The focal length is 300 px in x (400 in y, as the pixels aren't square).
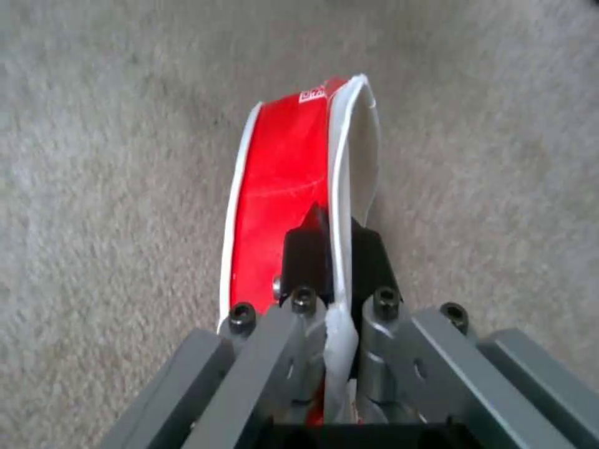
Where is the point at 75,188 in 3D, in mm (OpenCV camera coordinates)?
(-119, -14, 159)

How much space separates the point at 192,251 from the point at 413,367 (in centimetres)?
11.7

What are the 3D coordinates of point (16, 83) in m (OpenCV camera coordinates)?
(-0.161, -0.060, 0.171)

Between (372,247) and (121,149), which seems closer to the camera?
(372,247)

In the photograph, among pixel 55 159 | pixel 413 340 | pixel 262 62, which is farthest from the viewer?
pixel 262 62

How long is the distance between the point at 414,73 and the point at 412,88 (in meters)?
0.01

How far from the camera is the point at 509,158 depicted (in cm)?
19.9

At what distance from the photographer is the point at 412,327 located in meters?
0.08

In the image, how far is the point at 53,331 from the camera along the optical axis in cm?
13.9

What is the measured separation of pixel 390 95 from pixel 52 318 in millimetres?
212

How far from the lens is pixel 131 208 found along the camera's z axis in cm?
16.0

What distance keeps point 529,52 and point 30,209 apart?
0.34 m

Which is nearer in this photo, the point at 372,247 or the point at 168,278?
the point at 372,247

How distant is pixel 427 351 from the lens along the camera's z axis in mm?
74

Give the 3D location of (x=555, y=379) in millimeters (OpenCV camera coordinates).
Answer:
(57, 26, 67)

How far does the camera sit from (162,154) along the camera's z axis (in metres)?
0.17

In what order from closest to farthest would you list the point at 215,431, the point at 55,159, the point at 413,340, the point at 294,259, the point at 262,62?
the point at 215,431, the point at 413,340, the point at 294,259, the point at 55,159, the point at 262,62

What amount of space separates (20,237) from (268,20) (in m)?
0.17

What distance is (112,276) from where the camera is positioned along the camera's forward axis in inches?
5.89

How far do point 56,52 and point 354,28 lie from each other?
19.1 cm

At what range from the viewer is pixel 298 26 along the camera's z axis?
210 mm

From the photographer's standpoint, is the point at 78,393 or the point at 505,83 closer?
the point at 78,393

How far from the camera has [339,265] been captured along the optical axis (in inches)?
4.06
